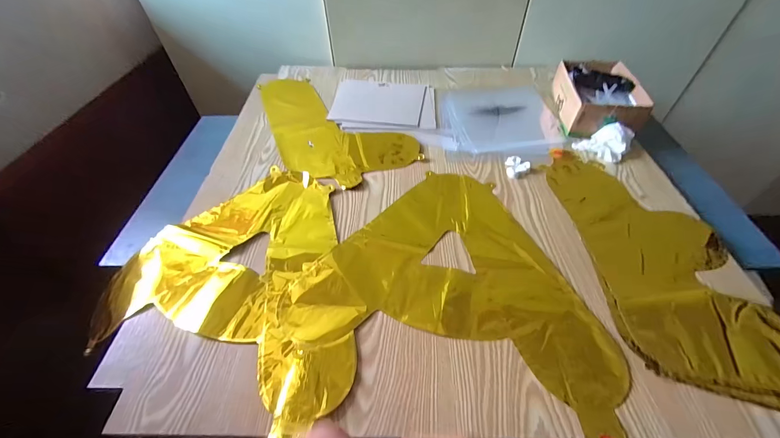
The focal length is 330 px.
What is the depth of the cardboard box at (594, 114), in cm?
65.7
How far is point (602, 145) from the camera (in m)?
0.58
